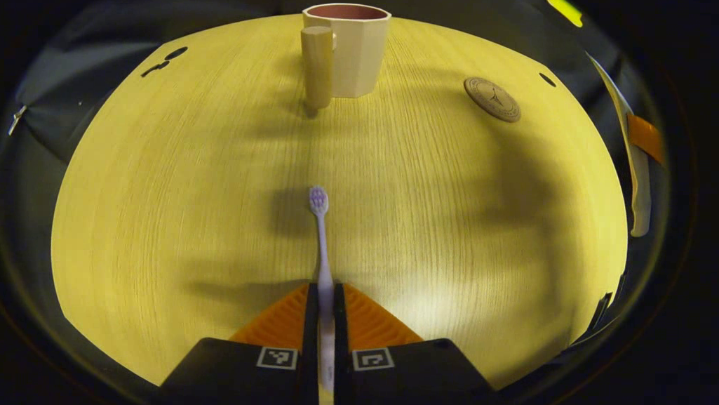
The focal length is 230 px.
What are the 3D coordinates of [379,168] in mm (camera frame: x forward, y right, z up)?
(181, 16, 32)

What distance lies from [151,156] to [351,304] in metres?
0.249

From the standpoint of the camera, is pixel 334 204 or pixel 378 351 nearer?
pixel 378 351

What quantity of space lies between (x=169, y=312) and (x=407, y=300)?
19.5 centimetres

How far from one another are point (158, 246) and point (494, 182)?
1.040 feet

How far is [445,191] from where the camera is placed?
182mm

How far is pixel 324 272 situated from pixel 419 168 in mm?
122

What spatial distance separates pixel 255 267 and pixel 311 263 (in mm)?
41

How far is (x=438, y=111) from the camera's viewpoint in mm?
215

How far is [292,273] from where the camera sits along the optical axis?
14.5cm

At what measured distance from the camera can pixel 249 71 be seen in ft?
0.688

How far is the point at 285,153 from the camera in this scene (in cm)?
17.6

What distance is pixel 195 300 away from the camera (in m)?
0.124

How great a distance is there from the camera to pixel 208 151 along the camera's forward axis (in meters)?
0.168

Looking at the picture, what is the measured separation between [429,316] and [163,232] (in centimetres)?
23.1

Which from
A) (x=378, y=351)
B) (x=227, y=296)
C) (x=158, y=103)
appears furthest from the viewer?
(x=158, y=103)

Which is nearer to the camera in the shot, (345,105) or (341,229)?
(341,229)

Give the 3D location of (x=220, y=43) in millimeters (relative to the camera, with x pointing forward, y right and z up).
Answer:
(235, -227, 315)

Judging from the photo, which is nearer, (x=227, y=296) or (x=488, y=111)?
(x=227, y=296)

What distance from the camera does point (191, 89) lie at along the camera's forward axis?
0.633 feet

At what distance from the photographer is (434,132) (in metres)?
0.203

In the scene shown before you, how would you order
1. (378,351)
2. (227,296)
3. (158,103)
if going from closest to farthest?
(378,351) → (227,296) → (158,103)

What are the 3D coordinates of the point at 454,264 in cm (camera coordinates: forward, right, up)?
(16.1, 7.7, -5.5)
